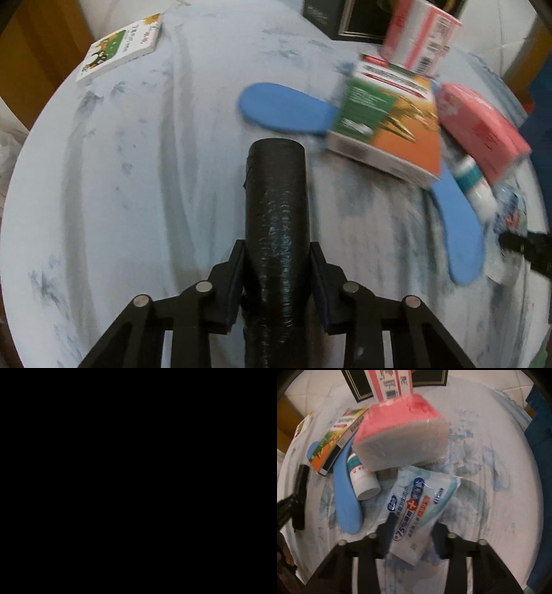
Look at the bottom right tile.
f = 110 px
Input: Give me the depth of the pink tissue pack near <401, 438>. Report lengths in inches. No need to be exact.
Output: 3 inches.
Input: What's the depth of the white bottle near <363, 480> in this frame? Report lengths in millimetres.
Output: 113 millimetres.
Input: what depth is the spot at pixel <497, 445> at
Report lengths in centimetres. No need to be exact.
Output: 15 centimetres.
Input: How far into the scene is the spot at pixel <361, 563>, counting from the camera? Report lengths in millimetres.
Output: 48 millimetres.
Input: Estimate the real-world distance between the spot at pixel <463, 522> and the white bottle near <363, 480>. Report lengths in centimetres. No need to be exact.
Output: 14 centimetres.
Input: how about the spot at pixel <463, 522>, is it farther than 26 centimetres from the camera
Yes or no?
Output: No.
